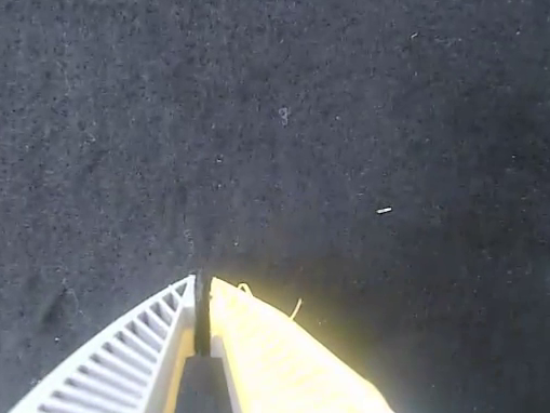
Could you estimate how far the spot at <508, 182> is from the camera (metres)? 0.17 metres.
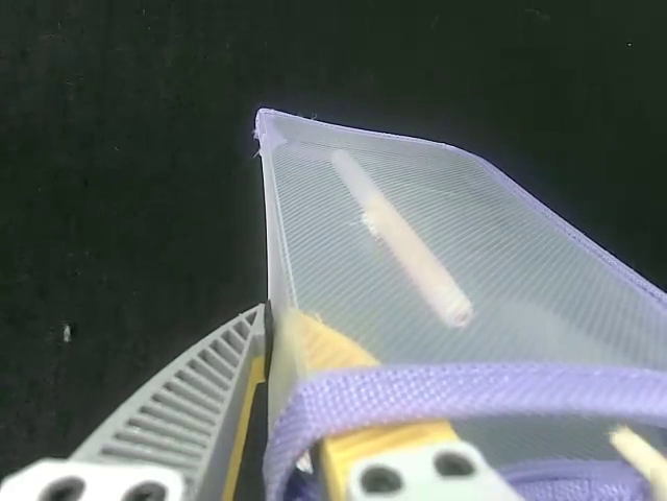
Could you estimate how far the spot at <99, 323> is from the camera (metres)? 0.25 metres.
